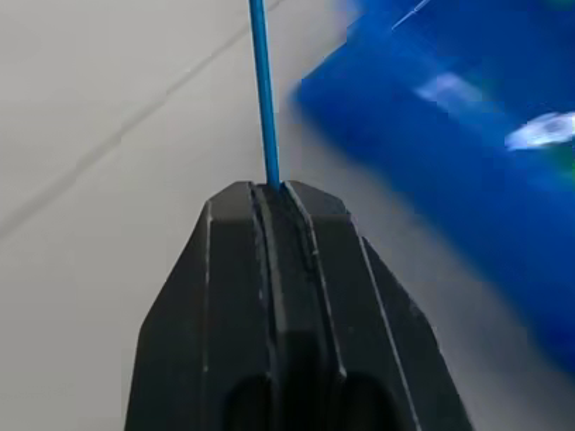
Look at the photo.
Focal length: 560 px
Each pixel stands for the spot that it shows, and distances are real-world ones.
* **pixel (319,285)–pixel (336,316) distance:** 0.5 cm
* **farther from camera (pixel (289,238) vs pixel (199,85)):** Pixel (199,85)
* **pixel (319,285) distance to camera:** 6.5 cm
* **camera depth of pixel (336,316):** 6.3 cm
